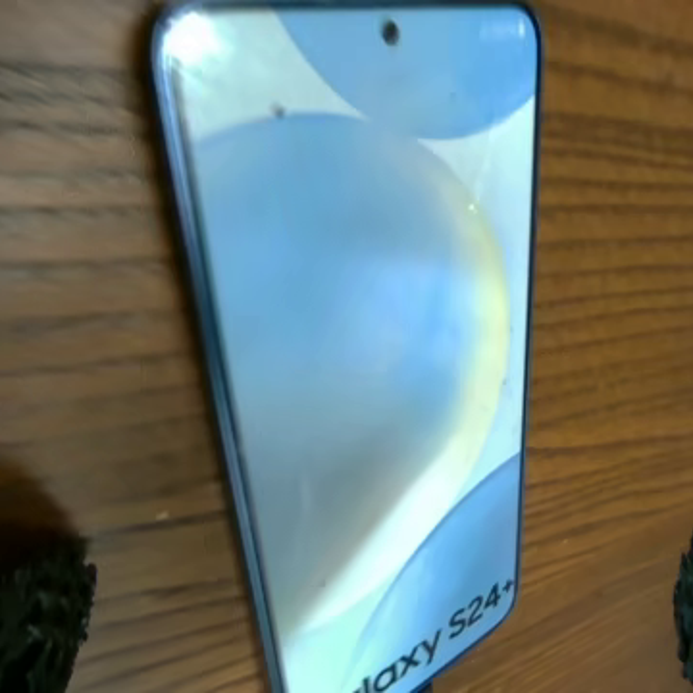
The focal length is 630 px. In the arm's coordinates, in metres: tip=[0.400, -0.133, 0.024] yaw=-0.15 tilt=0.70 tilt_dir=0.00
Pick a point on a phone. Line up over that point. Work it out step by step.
Phone: at (351, 106)
Where the gripper would land: (289, 490)
Error right in the picture ≈ 0.014 m
Error up in the picture ≈ 0.066 m
Picture right, in the arm's axes = (cos(yaw), sin(yaw)) = (cos(-0.15), sin(-0.15)) = (0.989, -0.149)
Picture up, in the arm's axes = (-sin(yaw), cos(yaw)) = (0.149, 0.989)
Move = error right × picture right + error up × picture up = 0.014 × (0.989, -0.149) + 0.066 × (0.149, 0.989) = (0.024, 0.063) m
Goal = tip + move = (0.400, -0.133) + (0.024, 0.063) = (0.424, -0.070) m
Length of the move = √(0.024² + 0.063²) = 0.067 m
Already lined up (within 0.02 m)? 0.067 ≥ 0.02, so no
